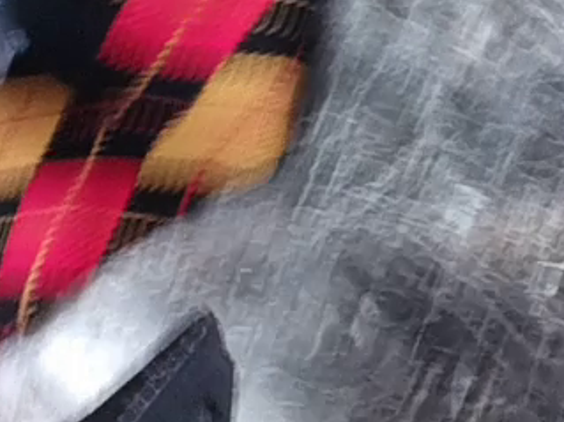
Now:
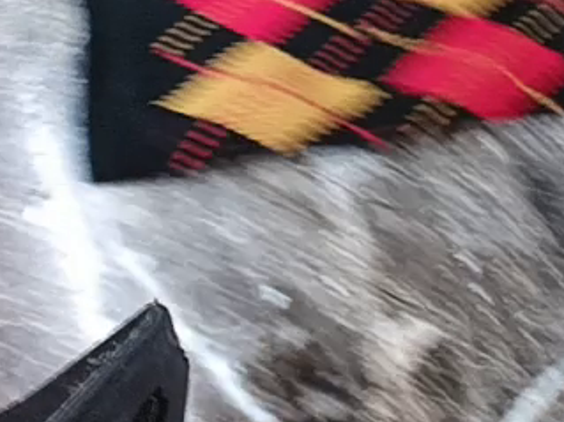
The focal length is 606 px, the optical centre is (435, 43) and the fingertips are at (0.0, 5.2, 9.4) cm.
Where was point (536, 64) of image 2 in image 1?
[124, 184]
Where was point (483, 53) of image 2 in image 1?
[71, 200]
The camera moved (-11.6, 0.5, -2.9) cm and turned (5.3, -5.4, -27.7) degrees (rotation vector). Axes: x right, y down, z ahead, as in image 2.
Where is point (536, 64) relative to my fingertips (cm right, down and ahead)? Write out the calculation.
Same point in image 1: (124, 184)
Lens distortion: too large to triangulate
Depth: about 18.5 cm
Right of the camera = (x - centre x) * depth / focal length = (536 - 435) * 18.5 / 606 = 3.1 cm
Down from the camera = (y - centre y) * depth / focal length = (64 - 43) * 18.5 / 606 = 0.6 cm
Offset = (right, down, depth) - fingertips = (3.1, 0.6, 18.5) - (0.0, 5.2, 9.4) = (3.1, -4.6, 9.1) cm
Between the fingers? no
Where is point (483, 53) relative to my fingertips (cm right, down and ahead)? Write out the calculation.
Same point in image 1: (71, 200)
Lens distortion: too large to triangulate
Depth: about 18.3 cm
Right of the camera = (x - centre x) * depth / focal length = (483 - 435) * 18.3 / 606 = 1.4 cm
Down from the camera = (y - centre y) * depth / focal length = (53 - 43) * 18.3 / 606 = 0.3 cm
Offset = (right, down, depth) - fingertips = (1.4, 0.3, 18.3) - (0.0, 5.2, 9.4) = (1.4, -4.9, 8.9) cm
Between the fingers? no
